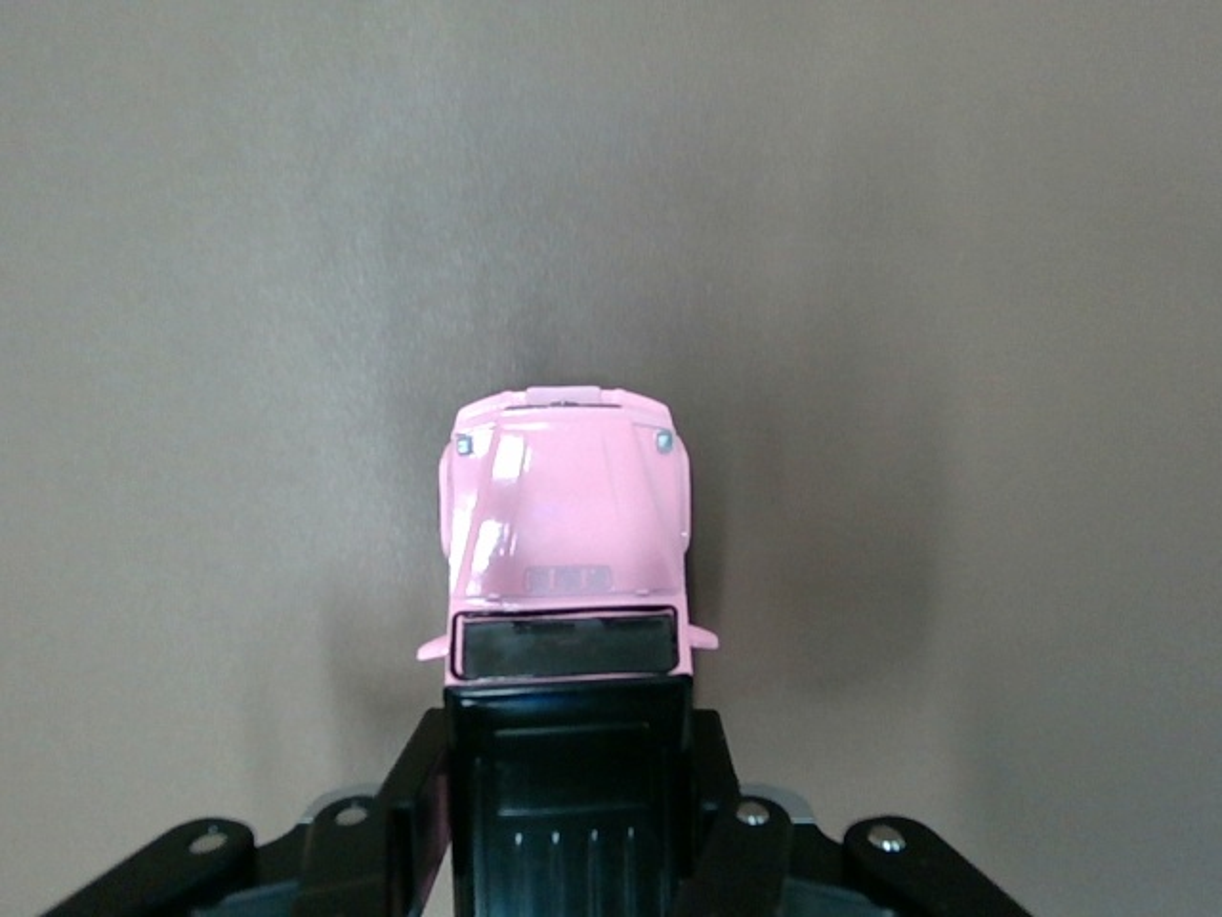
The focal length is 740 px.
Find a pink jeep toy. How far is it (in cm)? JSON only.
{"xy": [566, 486], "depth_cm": 13.5}
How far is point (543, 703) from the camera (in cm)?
12.3
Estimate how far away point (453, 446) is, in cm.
14.0
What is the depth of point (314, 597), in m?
0.170
